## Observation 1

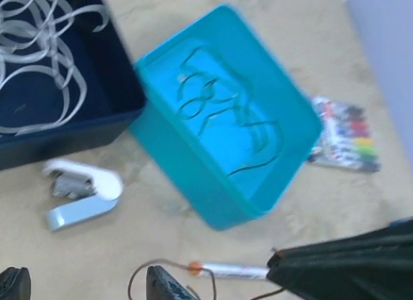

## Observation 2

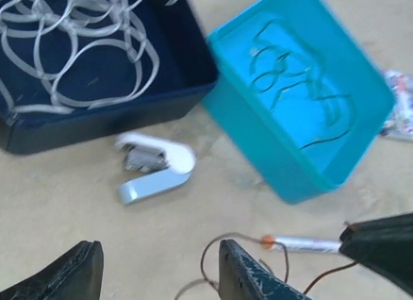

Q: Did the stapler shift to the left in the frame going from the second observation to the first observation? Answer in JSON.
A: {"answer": "yes"}
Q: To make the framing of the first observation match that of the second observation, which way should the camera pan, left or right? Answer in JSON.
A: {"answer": "left"}
